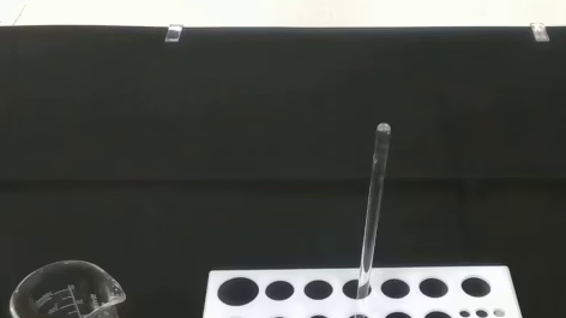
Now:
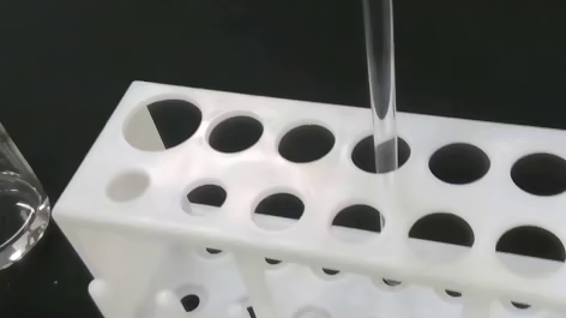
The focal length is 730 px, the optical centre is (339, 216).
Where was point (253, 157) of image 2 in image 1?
[294, 300]
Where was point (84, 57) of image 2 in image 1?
[107, 258]
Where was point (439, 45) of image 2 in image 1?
[336, 223]
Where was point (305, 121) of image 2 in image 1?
[313, 279]
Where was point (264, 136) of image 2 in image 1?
[295, 289]
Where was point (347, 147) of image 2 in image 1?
[339, 288]
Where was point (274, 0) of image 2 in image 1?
[224, 206]
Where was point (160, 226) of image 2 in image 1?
out of view
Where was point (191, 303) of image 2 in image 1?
out of view
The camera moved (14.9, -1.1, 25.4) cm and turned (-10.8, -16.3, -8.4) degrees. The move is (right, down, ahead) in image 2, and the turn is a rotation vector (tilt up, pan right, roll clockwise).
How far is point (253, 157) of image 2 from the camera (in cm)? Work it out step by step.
Same point in image 1: (294, 300)
Lens distortion: small
Corrected for the turn = (294, 300) rotated by (10.8, 16.3, 8.4) degrees = (502, 170)
Parallax in x = 502 - 253 = 249 px
Pixels from centre = 502 - 339 = 163 px
Depth = (focal length * move right - pixels from centre * move ahead) / parallax = (730 * 14.9 - 163 * 25.4) / 249 = (10877 - 4140.2) / 249 = 6736.8 / 249 = 27.1 cm
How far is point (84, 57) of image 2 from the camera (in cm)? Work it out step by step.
Same point in image 1: (107, 258)
Lens distortion: small
Corrected for the turn = (107, 258) rotated by (10.8, 16.3, 8.4) degrees = (327, 102)
Parallax in x = 327 - 84 = 243 px
Pixels from centre = 327 - 339 = -12 px
Depth = (focal length * move right - pixels from centre * move ahead) / parallax = (730 * 14.9 - (-12) * 25.4) / 243 = (10877 - (-304.8)) / 243 = 11181.8 / 243 = 46.0 cm
